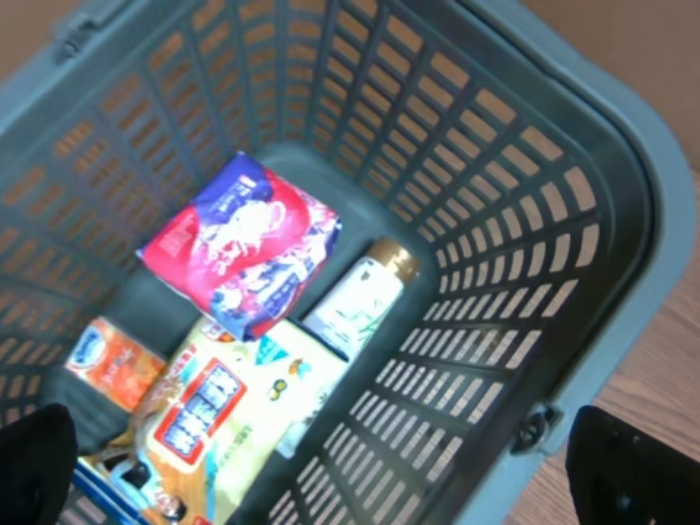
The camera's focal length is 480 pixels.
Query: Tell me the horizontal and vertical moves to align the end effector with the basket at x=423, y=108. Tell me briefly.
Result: Just 7.6 centimeters to the right and 2.4 centimeters up.
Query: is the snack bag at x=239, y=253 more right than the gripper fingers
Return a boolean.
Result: false
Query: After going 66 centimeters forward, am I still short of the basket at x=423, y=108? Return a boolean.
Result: false
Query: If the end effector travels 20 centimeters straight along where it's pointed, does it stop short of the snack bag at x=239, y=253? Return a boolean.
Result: true
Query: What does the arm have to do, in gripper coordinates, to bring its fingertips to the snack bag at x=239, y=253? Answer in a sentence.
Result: The TCP reaches the snack bag at x=239, y=253 after a tool-frame translation of 6.1 centimeters to the left, 9.2 centimeters down and 28.4 centimeters forward.
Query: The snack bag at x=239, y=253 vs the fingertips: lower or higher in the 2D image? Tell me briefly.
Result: In the 2D image, the snack bag at x=239, y=253 appears higher than the fingertips.
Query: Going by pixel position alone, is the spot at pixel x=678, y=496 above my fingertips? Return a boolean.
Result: False.
